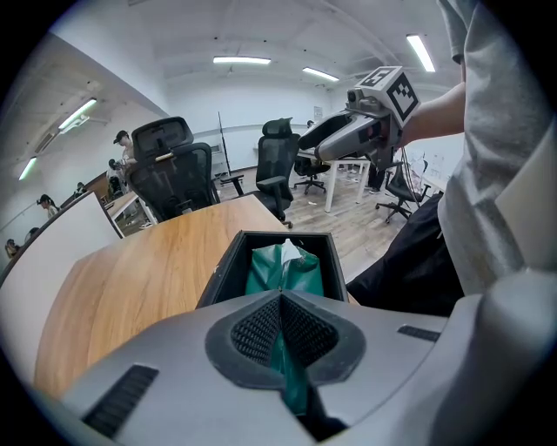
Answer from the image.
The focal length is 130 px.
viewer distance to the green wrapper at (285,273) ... 134 mm
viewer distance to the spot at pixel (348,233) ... 1435 mm
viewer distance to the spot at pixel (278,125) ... 1022 mm
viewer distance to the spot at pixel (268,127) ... 1102 mm
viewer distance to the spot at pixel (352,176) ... 3129 mm
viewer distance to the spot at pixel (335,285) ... 115 mm
